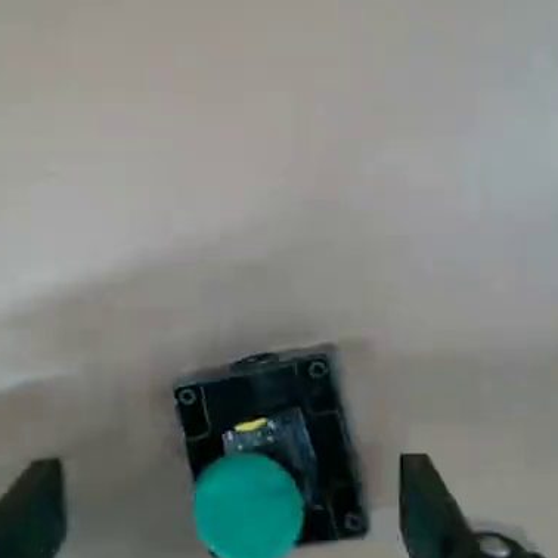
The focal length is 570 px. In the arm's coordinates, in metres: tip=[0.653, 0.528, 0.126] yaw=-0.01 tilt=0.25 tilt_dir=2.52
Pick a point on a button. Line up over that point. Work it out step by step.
Button: at (263, 471)
Going straight down, the gripper lands at: (290, 396)
Gap right in the picture ~ -0.004 m
Gap up in the picture ~ -0.020 m
Picture right, in the arm's axes = (cos(yaw), sin(yaw)) = (cos(-0.01), sin(-0.01)) = (1.000, -0.010)
Picture up, in the arm's axes = (-sin(yaw), cos(yaw)) = (0.010, 1.000)
Move = gap right * picture right + gap up * picture up = -0.004 * (1.000, -0.010) + (-0.020) * (0.010, 1.000) = (-0.004, -0.020) m
Goal = tip + move = (0.653, 0.528) + (-0.004, -0.020) = (0.649, 0.508) m
Distance to move = sqrt((-0.004)**2 + (-0.020)**2) = 0.02040 m
Lined up before moving (within 0.02 m)? 0.02040 >= 0.02, so no
